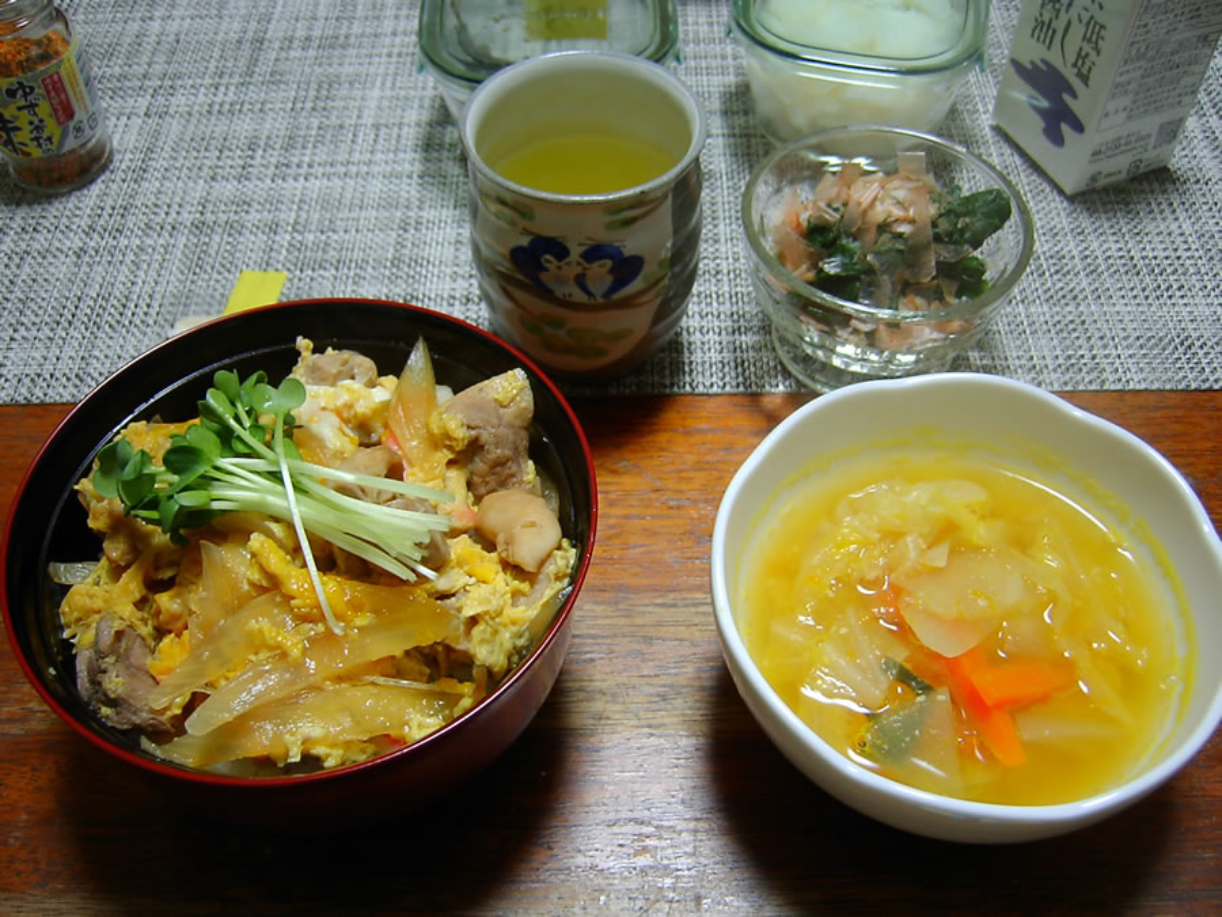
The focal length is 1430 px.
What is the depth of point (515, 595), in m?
0.351
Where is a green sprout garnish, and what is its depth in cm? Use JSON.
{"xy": [265, 481], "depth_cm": 34.5}
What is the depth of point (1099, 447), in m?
0.366
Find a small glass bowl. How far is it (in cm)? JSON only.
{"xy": [858, 326], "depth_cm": 41.5}
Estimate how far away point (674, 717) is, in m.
0.368
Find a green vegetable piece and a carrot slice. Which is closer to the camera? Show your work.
Green vegetable piece: pixel (971, 216), depth ≈ 44.1 cm
Carrot slice: pixel (980, 709), depth ≈ 33.7 cm
Compare the depths: 33.7 < 44.1
Closer to the camera: carrot slice
